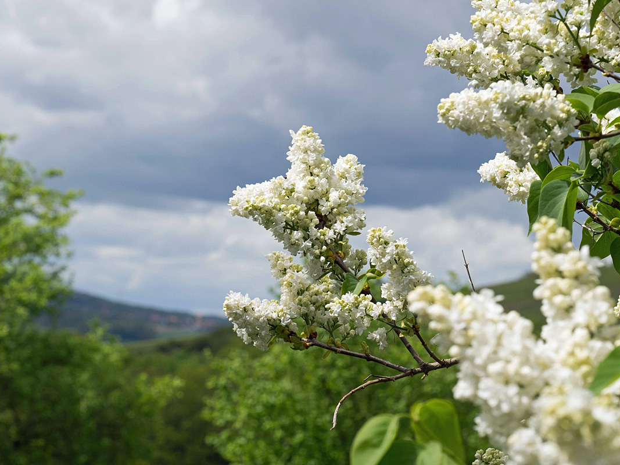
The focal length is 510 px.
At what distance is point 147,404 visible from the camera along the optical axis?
26234mm

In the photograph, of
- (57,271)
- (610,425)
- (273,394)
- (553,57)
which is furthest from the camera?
(57,271)

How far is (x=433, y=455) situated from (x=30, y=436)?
2608 centimetres

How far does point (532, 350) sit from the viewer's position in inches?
44.9

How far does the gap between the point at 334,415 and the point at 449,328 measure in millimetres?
1230

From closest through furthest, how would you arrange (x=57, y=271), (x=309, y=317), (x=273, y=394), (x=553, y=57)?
(x=553, y=57) < (x=309, y=317) < (x=273, y=394) < (x=57, y=271)

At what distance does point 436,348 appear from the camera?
540 inches

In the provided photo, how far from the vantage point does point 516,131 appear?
6.07 feet

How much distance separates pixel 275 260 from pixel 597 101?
5.72ft

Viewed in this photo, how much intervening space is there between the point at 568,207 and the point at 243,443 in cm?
1950

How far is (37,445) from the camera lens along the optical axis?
21.7 m

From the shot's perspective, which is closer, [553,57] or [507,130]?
[507,130]

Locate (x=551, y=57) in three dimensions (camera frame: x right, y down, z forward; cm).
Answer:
(109, -79, 231)

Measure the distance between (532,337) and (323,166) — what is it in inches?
73.1

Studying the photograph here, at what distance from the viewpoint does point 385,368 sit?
1845cm

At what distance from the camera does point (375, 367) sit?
18.3 meters

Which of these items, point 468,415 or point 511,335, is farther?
point 468,415

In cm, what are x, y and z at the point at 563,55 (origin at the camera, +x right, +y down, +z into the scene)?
(112, -78, 227)

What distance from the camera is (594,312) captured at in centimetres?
118

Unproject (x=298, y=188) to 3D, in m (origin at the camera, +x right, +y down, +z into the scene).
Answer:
(-0.07, -0.25, 2.84)

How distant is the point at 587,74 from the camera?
2299mm

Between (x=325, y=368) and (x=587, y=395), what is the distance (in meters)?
19.3

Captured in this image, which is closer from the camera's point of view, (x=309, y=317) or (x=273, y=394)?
(x=309, y=317)
